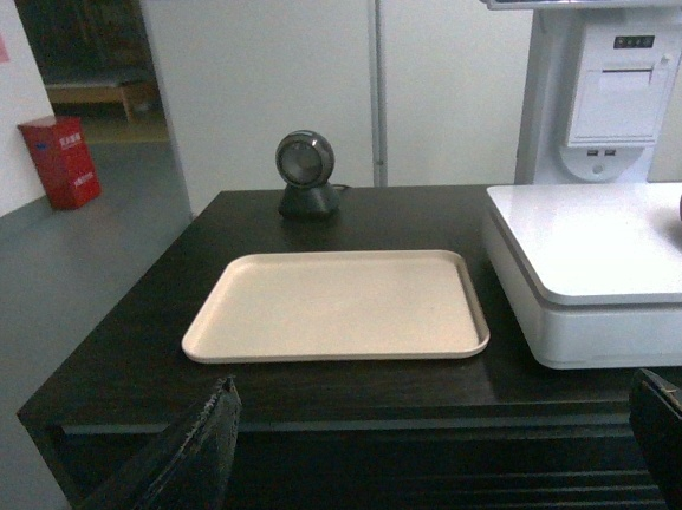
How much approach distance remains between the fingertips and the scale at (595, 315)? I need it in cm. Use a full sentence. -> Only counting the approach direction, the scale at (595, 315) is forward of the fingertip plane by 24.2 centimetres.
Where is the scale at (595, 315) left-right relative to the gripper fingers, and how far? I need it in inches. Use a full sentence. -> Lining my fingers up with the scale at (595, 315) takes a sideways move of 6.1 inches right.
